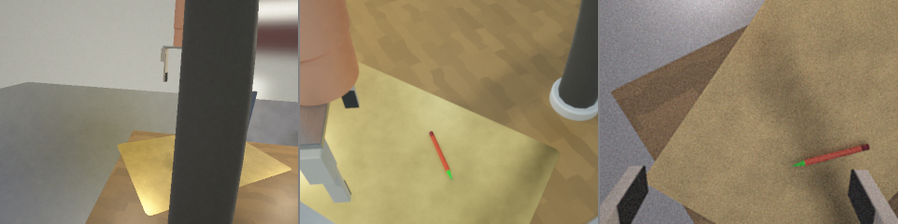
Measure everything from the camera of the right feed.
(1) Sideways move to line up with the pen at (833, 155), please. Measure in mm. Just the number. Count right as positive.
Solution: +96
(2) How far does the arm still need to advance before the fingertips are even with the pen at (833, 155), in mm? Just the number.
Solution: 187
